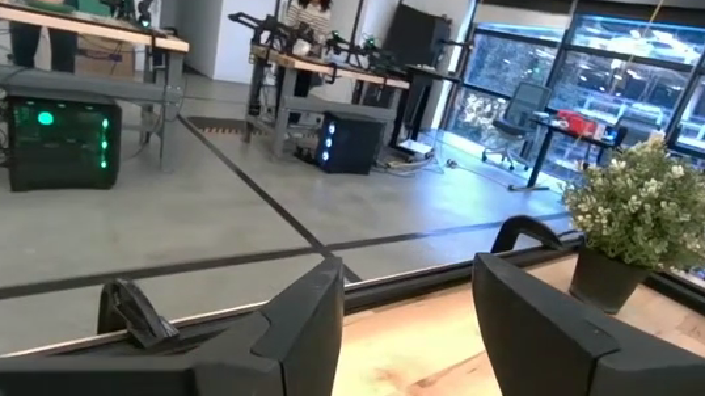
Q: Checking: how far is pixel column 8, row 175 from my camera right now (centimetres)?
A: 227.2 cm
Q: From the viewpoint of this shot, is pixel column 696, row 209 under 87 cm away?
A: yes
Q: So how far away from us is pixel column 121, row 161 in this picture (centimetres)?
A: 277.6 cm
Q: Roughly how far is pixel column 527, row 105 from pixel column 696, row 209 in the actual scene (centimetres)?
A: 429.9 cm
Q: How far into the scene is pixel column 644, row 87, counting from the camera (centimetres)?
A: 382.9 cm
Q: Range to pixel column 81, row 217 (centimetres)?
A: 205.4 cm
